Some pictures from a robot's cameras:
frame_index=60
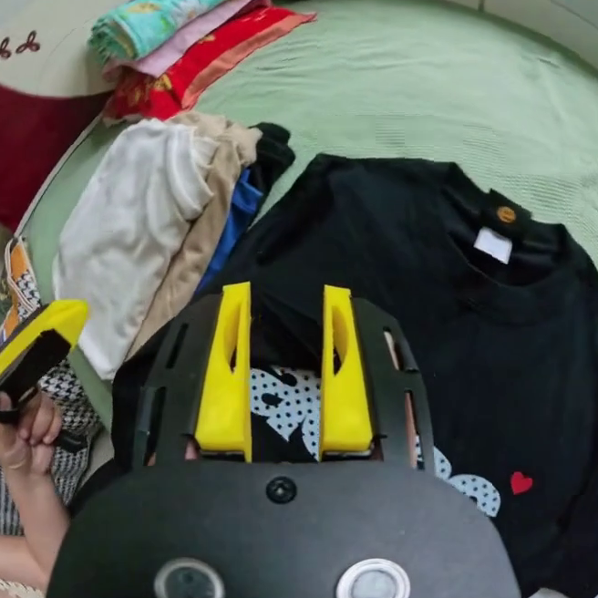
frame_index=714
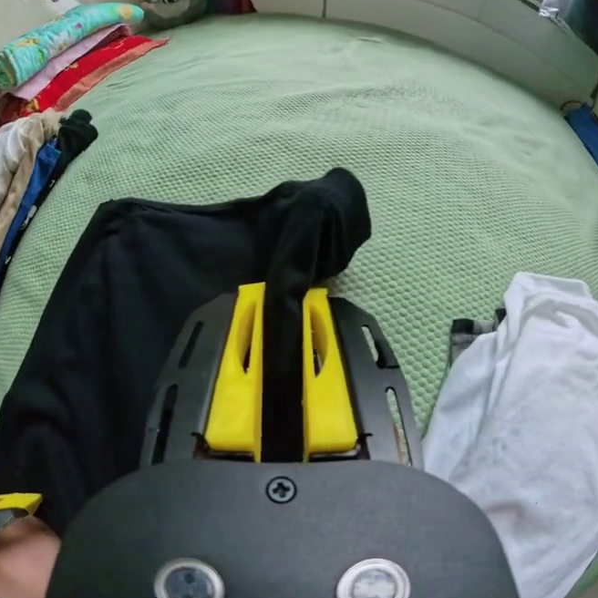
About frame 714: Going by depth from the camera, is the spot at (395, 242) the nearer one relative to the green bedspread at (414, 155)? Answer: yes
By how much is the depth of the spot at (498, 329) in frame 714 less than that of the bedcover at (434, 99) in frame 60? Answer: 6 inches
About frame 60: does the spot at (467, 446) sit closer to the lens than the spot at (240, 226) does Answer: yes
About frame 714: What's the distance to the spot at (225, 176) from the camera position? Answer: approx. 10 inches
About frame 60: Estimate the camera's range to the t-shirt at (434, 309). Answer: approx. 9 inches
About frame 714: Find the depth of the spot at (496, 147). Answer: approx. 13 inches
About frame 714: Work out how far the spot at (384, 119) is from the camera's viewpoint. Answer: approx. 12 inches
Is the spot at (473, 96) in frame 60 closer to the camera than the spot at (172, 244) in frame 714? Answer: no
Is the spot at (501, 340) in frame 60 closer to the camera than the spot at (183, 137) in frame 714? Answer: yes
